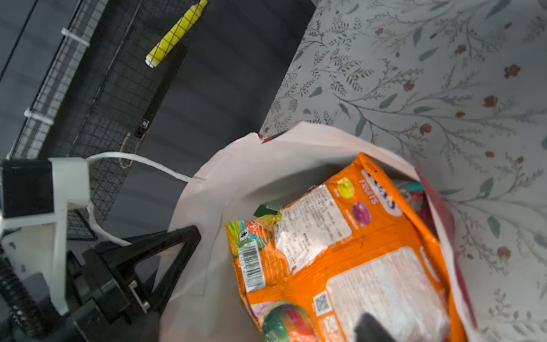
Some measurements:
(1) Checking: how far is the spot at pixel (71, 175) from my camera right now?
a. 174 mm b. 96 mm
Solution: a
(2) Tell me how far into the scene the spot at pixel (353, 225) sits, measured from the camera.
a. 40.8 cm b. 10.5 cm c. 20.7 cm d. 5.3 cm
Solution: c
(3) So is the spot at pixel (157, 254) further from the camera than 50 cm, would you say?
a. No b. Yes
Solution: a
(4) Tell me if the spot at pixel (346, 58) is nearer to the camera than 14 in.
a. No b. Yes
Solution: a
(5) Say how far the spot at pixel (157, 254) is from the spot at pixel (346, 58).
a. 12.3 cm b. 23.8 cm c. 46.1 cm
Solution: c
